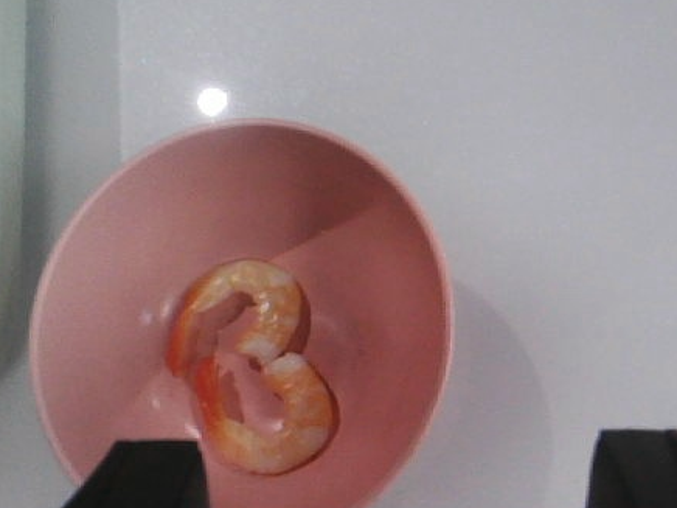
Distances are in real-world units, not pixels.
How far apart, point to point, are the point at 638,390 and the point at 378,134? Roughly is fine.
approximately 14 cm
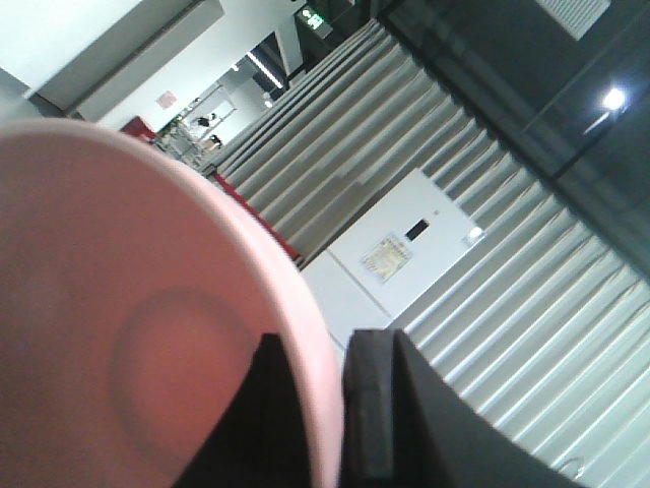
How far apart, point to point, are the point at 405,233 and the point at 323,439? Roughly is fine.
approximately 292 cm
